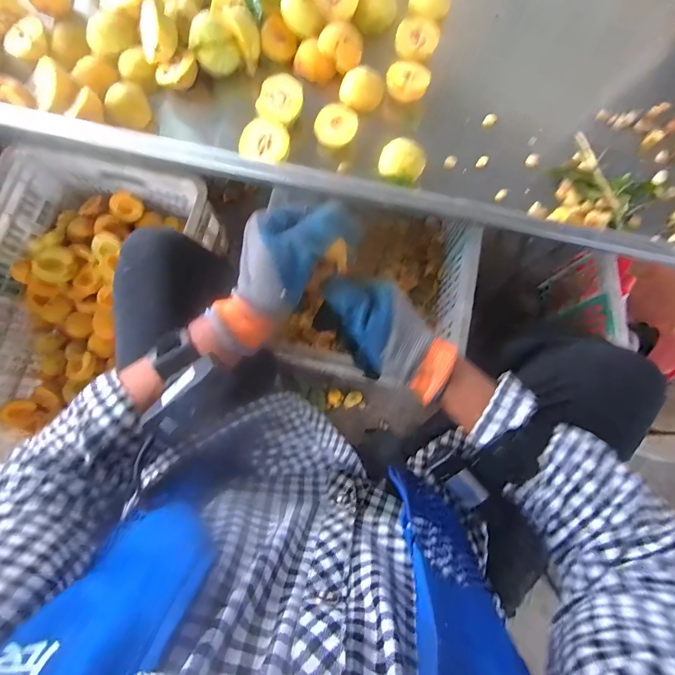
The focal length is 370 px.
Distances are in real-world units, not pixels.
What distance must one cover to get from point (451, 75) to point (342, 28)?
445mm

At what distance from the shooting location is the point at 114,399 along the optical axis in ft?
0.965

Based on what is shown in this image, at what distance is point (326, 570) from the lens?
23.2 cm

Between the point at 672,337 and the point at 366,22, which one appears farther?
the point at 672,337

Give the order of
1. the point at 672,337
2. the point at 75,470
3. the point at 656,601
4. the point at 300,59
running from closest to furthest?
the point at 656,601, the point at 75,470, the point at 300,59, the point at 672,337

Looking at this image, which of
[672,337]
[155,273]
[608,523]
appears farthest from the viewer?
[672,337]

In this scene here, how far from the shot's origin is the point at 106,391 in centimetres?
30.0

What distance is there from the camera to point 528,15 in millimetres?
656

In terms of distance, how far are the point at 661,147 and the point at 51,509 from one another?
29.04 inches

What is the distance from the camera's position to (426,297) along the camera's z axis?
752 mm

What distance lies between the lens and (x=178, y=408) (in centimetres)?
26.9

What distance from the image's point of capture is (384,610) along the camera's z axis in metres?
0.197

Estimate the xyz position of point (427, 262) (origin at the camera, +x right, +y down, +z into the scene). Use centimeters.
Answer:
(19.8, -16.5, 78.6)

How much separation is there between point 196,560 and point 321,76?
0.547 metres

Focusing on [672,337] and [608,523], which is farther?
[672,337]

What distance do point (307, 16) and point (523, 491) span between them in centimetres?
60.2

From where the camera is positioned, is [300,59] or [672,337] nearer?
[300,59]

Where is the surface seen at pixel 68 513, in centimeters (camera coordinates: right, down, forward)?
(-17.6, 11.5, 25.2)

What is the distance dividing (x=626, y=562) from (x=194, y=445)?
375mm

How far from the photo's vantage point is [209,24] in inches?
17.68

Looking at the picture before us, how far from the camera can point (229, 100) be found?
1.786 ft

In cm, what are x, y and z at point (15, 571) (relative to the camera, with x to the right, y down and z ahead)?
(-16.7, 12.2, 20.3)

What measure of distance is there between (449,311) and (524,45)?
1.862 feet
